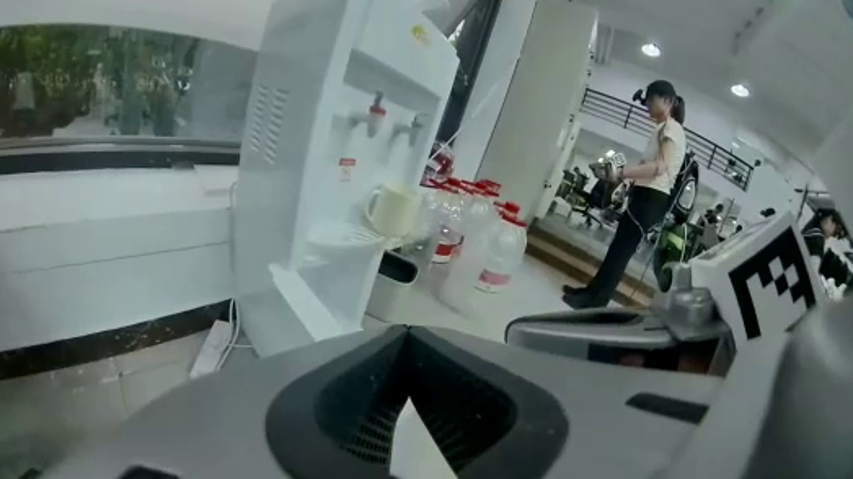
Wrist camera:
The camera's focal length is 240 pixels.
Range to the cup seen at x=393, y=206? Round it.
Roughly 0.46 m
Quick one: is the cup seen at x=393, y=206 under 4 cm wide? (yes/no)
No
